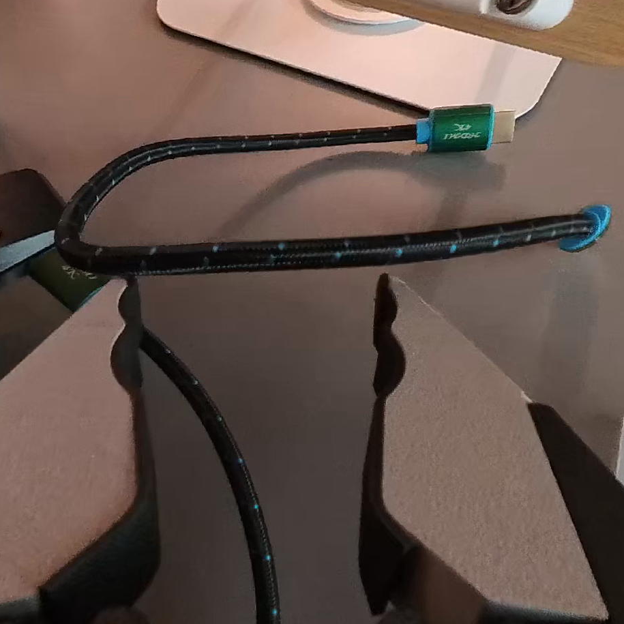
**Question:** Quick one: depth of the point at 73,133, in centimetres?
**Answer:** 27.8

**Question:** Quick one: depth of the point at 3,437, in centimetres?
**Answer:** 7.8

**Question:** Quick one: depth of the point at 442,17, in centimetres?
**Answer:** 20.2

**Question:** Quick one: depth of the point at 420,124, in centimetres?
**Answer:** 25.8

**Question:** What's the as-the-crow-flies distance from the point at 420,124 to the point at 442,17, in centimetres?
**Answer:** 5.9

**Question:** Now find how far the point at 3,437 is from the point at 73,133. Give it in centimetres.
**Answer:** 24.2

